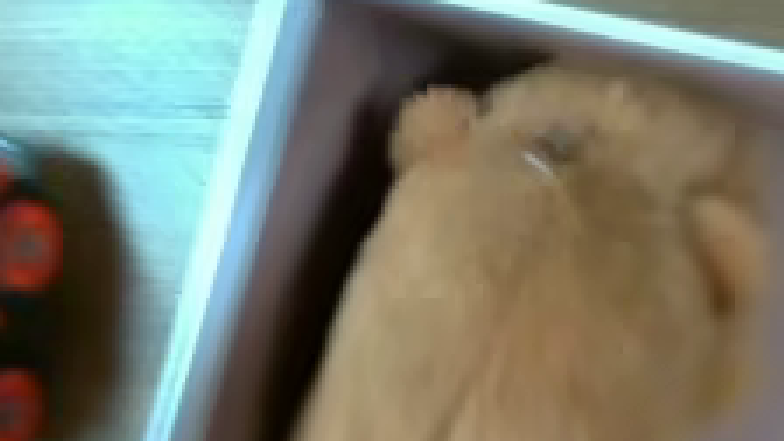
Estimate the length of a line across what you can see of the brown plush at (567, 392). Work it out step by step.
Physical size ≈ 5.4 cm
Edges: (333, 333), (703, 427)
Size in the image = √((703 − 333)² + (427 − 333)²) = 382 px
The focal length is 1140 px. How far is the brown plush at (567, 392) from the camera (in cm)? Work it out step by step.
Distance from the camera = focal length × physical size ÷ size in the image = 1140 × 5.4 ÷ 382 = 16.1 cm
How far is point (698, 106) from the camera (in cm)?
17.0
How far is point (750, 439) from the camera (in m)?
0.224
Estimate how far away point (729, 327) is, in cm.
15.7
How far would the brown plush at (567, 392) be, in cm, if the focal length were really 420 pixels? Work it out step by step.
Distance from the camera = focal length × physical size ÷ size in the image = 420 × 5.4 ÷ 382 = 5.9 cm
